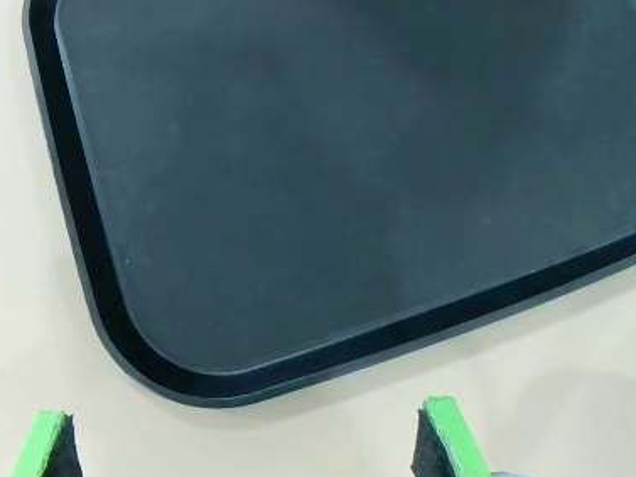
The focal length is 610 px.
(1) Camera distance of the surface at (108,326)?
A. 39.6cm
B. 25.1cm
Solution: B. 25.1cm
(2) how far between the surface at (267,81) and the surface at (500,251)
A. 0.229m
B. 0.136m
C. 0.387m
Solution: B. 0.136m
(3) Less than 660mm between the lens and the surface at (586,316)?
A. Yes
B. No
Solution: A. Yes
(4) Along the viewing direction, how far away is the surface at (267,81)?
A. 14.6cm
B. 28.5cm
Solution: B. 28.5cm
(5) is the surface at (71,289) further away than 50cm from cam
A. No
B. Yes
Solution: A. No
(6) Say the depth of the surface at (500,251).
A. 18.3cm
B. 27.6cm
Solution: B. 27.6cm
